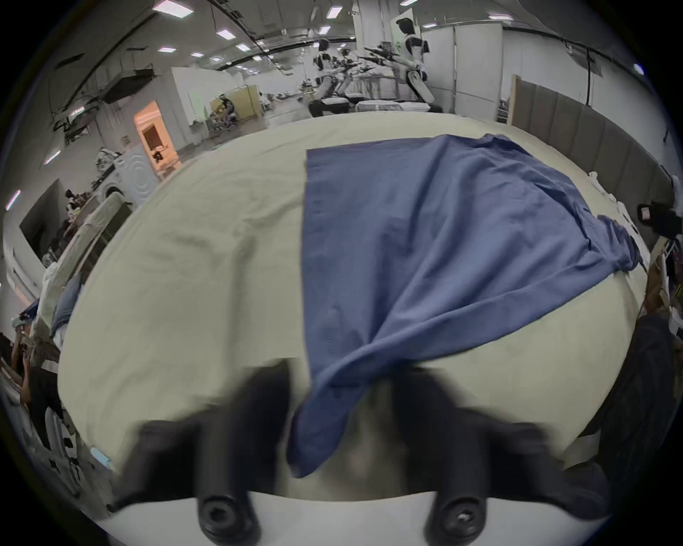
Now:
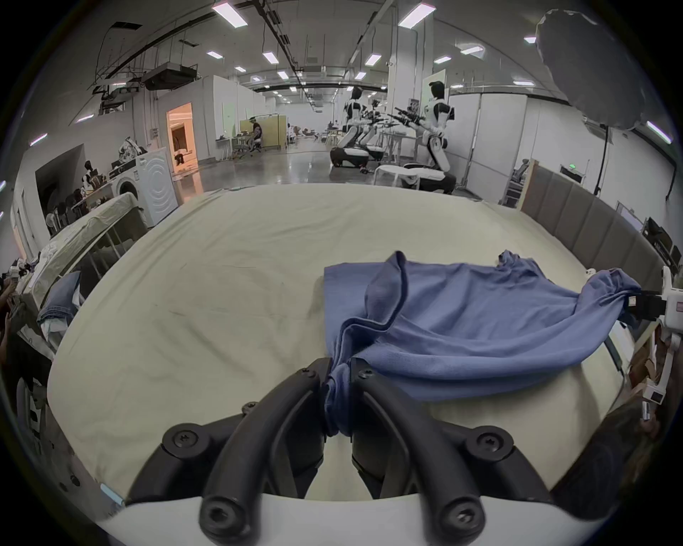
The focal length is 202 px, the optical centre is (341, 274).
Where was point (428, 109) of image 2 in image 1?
[400, 45]
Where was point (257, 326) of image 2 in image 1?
[240, 212]
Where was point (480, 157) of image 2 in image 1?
[464, 87]
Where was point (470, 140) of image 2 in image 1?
[450, 72]
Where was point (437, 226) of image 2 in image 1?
[422, 127]
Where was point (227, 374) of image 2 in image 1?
[208, 257]
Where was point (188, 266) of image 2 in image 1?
[175, 204]
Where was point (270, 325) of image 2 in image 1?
[254, 206]
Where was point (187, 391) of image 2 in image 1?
[167, 290]
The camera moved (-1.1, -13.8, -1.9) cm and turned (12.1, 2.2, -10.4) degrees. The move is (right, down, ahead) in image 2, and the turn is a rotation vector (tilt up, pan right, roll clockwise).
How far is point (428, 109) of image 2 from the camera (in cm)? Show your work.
Same point in image 1: (400, 45)
Lens distortion: too large to triangulate
Depth ≈ 179.7 cm
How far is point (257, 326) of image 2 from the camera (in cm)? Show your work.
Same point in image 1: (240, 212)
Lens distortion: too large to triangulate
Depth ≈ 28.2 cm
